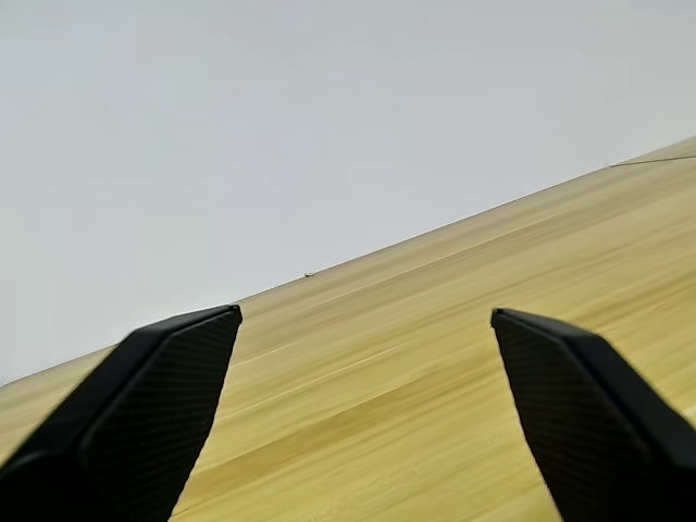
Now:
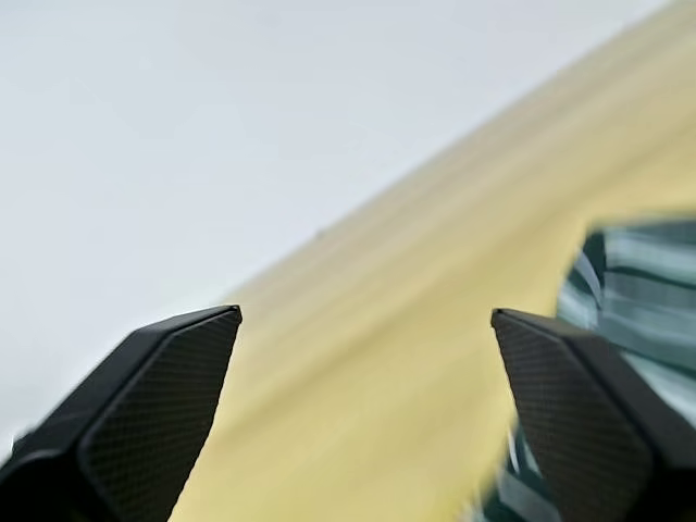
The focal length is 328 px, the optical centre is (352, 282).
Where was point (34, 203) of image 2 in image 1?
[19, 171]
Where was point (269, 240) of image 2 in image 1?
[252, 261]
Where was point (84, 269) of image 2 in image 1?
[51, 247]
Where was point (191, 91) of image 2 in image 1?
[214, 107]
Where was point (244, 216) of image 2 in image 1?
[233, 233]
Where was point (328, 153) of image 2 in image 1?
[330, 195]
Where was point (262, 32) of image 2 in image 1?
[295, 73]
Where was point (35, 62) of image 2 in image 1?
[63, 37]
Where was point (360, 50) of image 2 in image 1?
[379, 113]
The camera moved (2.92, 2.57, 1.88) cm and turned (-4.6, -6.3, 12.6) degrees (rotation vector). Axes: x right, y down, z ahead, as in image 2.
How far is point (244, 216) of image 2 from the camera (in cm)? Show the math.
In image 1: (233, 233)
Lens distortion: small
Without the rotation = (233, 233) rotated by (4.6, 6.3, -12.6) degrees = (261, 231)
Shift in x = 261 - 244 = 17 px
Pixels from centre = 261 - 352 = -91 px
Depth = (focal length * move right - pixels from centre * move ahead) / shift = (328 * 2.92 - (-91) * 1.88) / 17 = (957.76 - (-171.08)) / 17 = 1128.84 / 17 = 66.4 cm
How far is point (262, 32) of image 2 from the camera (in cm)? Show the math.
In image 1: (295, 73)
Lens distortion: small
Without the rotation = (295, 73) rotated by (4.6, 6.3, -12.6) degrees = (281, 54)
Shift in y = 54 - 32 = 22 px
Pixels from centre = 54 - 282 = -228 px
Depth = (focal length * move down - pixels from centre * move ahead) / shift = (328 * 2.57 - (-228) * 1.88) / 22 = (842.96 - (-428.64)) / 22 = 1271.6 / 22 = 57.8 cm
